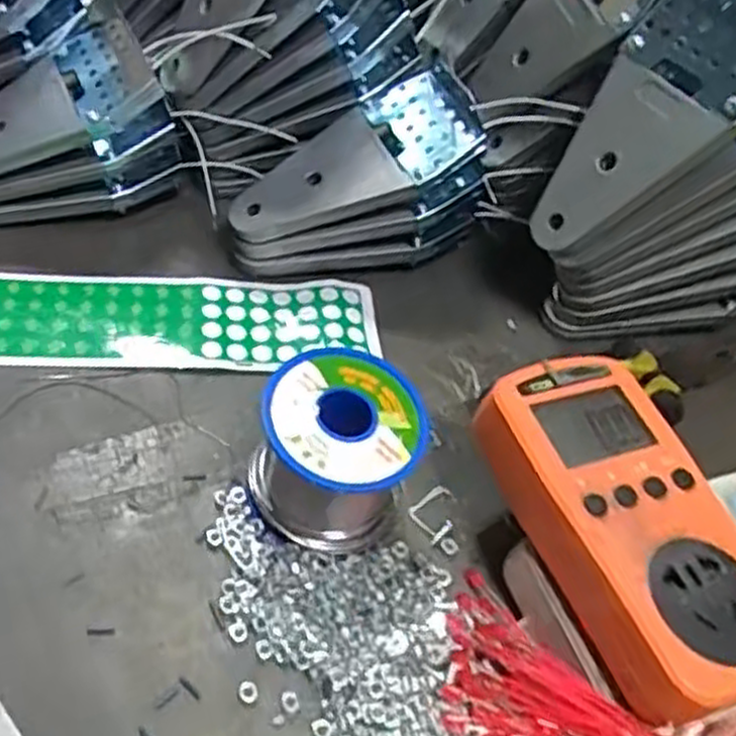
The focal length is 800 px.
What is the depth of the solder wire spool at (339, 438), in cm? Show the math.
Edges: (339, 347), (339, 553)
Real size ≈ 8.7 cm
Size in the image = 553 - 347 = 206 px
Distance = focal length × real size / size in the image = 800 × 8.7 / 206 = 33.8 cm
